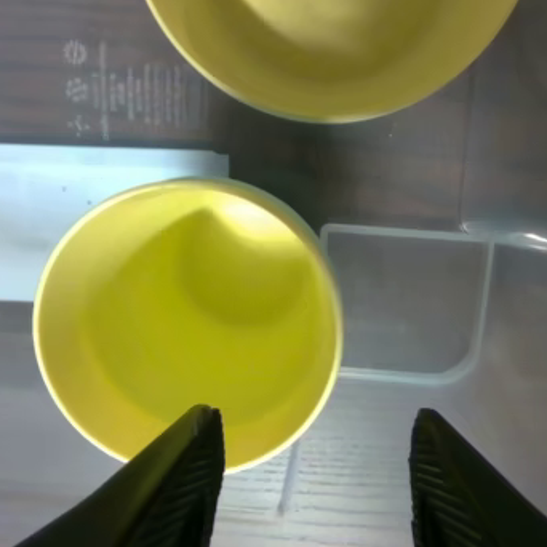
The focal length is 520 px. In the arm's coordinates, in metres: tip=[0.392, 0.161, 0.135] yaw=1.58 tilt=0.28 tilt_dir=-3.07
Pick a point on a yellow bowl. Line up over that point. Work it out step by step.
Yellow bowl: pixel (189, 301)
Where the gripper would land: (317, 290)
Offset right in the image: about -0.054 m
Offset up in the image: about -0.002 m
Image right, in the arm's axes = (cos(yaw), sin(yaw)) = (cos(1.58), sin(1.58)) = (-0.009, 1.000)
Image up, in the arm's axes = (-sin(yaw), cos(yaw)) = (-1.000, -0.009)
Move = offset right * image right + offset up * image up = -0.054 * (-0.009, 1.000) + (-0.002) * (-1.000, -0.009) = (0.002, -0.054) m
Target = tip + move = (0.392, 0.161) + (0.002, -0.054) = (0.394, 0.107) m
Distance to move = sqrt(0.002^2 + (-0.054)^2) = 0.054 m
Lined up before moving (within 0.02 m)? 0.054 >= 0.02, so no
